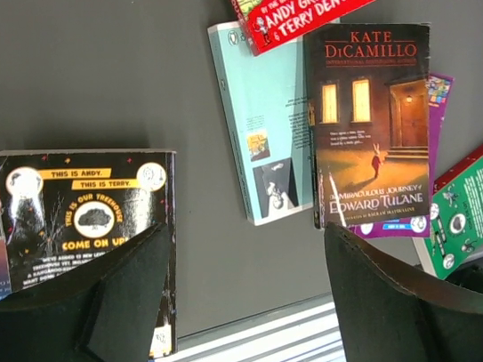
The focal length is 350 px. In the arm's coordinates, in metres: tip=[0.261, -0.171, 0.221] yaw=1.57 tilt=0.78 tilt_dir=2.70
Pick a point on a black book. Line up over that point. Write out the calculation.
Black book: at (89, 214)
Going straight down, the gripper lands at: (175, 178)
Gap right in the image ≈ -0.069 m
Gap up in the image ≈ -0.025 m
Image right, in the arm's axes = (cos(yaw), sin(yaw)) = (cos(1.57), sin(1.57)) = (0.001, 1.000)
Image up, in the arm's axes = (-sin(yaw), cos(yaw)) = (-1.000, 0.001)
Move = gap right × image right + gap up × image up = -0.069 × (0.001, 1.000) + (-0.025) × (-1.000, 0.001) = (0.025, -0.069) m
New position = tip + move = (0.261, -0.171) + (0.025, -0.069) = (0.286, -0.240) m
Distance to move = √(0.025² + (-0.069)²) = 0.073 m
Lined up already (within 0.02 m)? 0.073 ≥ 0.02, so no
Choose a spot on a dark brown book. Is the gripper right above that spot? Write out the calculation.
Dark brown book: at (368, 124)
Going straight down, the gripper lands at: (175, 178)
Gap right in the image ≈ 0.194 m
Gap up in the image ≈ 0.043 m
Image right, in the arm's axes = (cos(yaw), sin(yaw)) = (cos(1.57), sin(1.57)) = (0.001, 1.000)
Image up, in the arm's axes = (-sin(yaw), cos(yaw)) = (-1.000, 0.001)
Move = gap right × image right + gap up × image up = 0.194 × (0.001, 1.000) + 0.043 × (-1.000, 0.001) = (-0.043, 0.194) m
New position = tip + move = (0.261, -0.171) + (-0.043, 0.194) = (0.218, 0.023) m
Distance to move = √((-0.043)² + 0.194²) = 0.199 m
Lined up (within 0.02 m)? 0.199 ≥ 0.02, so no
